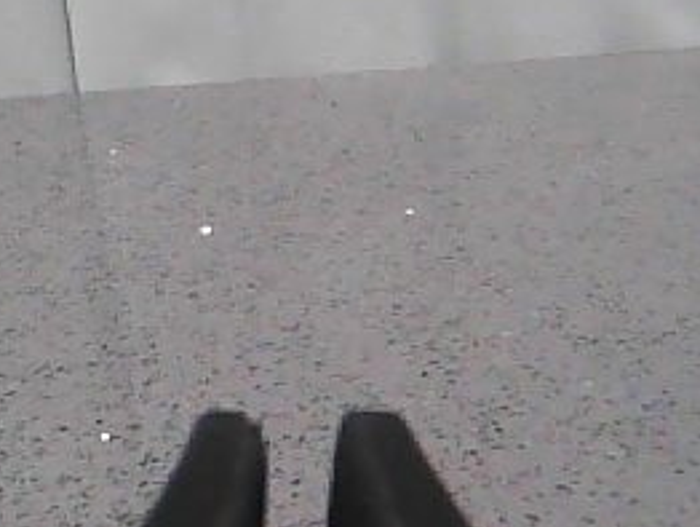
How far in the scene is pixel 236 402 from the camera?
13.92 inches

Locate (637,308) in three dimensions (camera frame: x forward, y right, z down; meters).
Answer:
(0.385, 0.082, 0.013)

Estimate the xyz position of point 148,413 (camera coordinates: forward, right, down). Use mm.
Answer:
(353, -54, 39)

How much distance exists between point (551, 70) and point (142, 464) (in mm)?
347

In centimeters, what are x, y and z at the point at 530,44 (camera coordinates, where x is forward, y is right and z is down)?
(64.0, 8.8, -10.7)

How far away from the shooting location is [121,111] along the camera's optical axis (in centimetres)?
60.5

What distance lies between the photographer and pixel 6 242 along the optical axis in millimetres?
470

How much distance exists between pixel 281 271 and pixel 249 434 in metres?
0.321

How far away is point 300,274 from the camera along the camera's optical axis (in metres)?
0.424

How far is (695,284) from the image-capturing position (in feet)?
1.301

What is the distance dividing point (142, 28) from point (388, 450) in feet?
1.783

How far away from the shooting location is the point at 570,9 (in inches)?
24.90

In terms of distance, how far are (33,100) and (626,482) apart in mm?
414

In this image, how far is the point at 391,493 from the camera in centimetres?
9.8

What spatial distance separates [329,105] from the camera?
588 millimetres

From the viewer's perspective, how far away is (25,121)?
1.982ft

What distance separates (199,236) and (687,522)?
0.219 m

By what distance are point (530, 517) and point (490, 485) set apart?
15mm
